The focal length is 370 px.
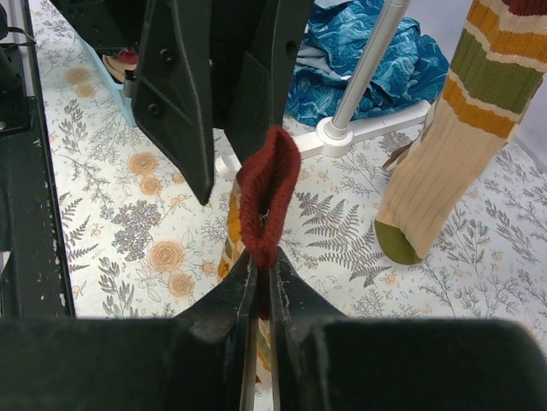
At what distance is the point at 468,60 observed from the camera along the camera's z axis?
0.29 metres

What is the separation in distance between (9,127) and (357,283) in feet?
1.70

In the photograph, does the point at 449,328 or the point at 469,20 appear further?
the point at 469,20

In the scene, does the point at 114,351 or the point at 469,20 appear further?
the point at 469,20

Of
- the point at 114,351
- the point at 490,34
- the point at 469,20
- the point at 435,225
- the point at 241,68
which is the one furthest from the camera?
the point at 435,225

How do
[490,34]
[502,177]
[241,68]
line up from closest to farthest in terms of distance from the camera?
1. [241,68]
2. [490,34]
3. [502,177]

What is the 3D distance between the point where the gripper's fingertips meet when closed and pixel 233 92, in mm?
113

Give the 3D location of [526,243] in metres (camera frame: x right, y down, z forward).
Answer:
(0.353, 0.053, 0.519)

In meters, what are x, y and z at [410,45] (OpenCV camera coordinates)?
(0.227, -0.264, 0.616)

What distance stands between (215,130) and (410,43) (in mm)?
357

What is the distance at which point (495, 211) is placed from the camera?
544 millimetres

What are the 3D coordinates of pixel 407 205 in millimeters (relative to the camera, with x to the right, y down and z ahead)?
(136, 0, 379)

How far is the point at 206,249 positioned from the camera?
1.492 ft

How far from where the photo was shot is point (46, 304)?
1.296 feet

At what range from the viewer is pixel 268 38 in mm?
187

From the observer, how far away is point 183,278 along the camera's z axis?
431mm

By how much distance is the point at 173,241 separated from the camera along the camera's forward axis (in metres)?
0.46

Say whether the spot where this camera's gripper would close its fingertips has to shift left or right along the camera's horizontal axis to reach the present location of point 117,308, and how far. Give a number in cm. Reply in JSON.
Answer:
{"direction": "left", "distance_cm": 16.9}

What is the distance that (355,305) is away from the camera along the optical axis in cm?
44.0

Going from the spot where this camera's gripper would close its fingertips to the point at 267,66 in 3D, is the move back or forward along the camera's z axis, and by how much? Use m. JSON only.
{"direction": "forward", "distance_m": 0.038}

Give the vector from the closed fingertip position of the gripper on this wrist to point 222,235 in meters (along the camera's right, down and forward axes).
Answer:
(-0.061, 0.018, 0.319)

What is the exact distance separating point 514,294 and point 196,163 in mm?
479

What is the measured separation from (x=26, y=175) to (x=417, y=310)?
1.732 ft

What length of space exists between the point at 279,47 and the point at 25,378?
0.18m

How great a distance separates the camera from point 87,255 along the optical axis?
0.43 metres

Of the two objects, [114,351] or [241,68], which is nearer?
[114,351]

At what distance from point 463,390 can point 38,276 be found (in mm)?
477
